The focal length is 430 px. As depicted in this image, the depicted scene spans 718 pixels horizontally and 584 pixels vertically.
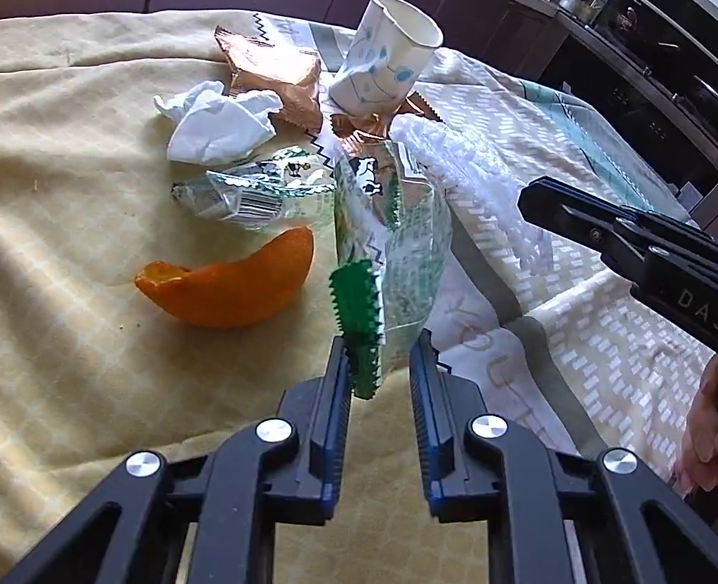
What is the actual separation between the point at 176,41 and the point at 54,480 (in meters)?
0.27

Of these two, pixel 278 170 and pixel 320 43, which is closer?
pixel 278 170

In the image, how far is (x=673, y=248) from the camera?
0.405 ft

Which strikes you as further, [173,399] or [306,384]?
[173,399]

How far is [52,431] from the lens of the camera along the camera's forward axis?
10.6cm

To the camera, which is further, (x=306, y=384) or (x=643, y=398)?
(x=643, y=398)

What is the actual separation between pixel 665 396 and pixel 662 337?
2.42 inches

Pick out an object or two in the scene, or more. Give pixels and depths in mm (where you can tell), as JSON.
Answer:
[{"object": "curved orange peel", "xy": [232, 285], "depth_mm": 145}, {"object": "barcode", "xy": [248, 197], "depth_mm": 143}, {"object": "crumpled green-and-clear plastic wrapper", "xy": [384, 245]}]

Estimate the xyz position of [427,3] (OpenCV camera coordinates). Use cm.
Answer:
(14.6, -62.3, 78.1)

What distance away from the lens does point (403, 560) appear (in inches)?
5.11

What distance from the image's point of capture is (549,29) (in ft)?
3.92

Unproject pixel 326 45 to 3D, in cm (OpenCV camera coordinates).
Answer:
(-3.0, -20.5, 32.0)

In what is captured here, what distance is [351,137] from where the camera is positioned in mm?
251

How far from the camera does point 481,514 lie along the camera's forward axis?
6.9 cm

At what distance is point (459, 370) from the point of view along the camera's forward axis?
0.19m

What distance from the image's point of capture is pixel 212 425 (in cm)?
13.3

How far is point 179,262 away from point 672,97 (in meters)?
1.57

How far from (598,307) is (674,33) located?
1.67 metres
